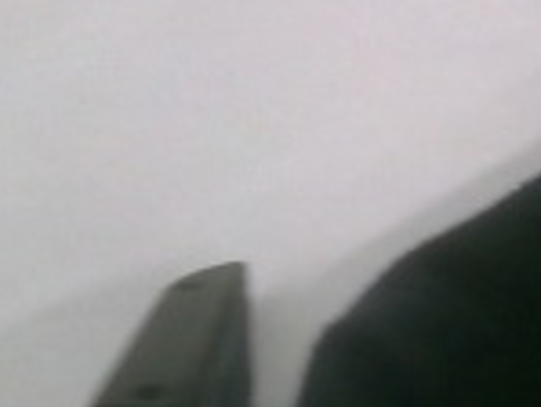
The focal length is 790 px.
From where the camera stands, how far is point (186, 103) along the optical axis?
141mm

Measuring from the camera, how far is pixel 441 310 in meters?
0.118

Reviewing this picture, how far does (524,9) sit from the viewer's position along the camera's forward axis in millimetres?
162

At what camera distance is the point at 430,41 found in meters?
0.155

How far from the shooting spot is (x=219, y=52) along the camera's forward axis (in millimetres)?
146

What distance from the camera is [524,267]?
134mm

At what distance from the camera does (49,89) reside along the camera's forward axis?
0.454ft

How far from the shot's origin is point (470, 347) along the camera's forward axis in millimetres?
114
